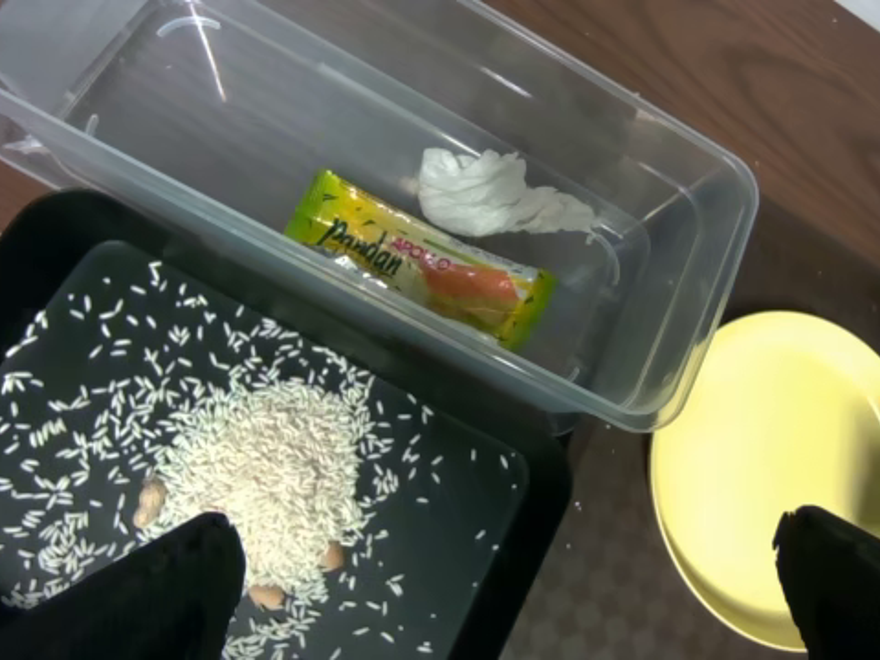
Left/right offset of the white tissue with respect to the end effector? Probably 1.4 centimeters left.
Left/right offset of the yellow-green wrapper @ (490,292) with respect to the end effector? Probably 0.8 centimeters left.
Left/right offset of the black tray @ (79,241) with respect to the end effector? Probably 20.3 centimeters left.
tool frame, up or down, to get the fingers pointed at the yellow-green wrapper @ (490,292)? Go down.
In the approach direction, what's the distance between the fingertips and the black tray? The black tray: 19.9 centimeters.
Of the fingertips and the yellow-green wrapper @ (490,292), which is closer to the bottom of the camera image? The fingertips are closer to the bottom edge than the yellow-green wrapper @ (490,292).
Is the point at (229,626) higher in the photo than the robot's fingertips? No.
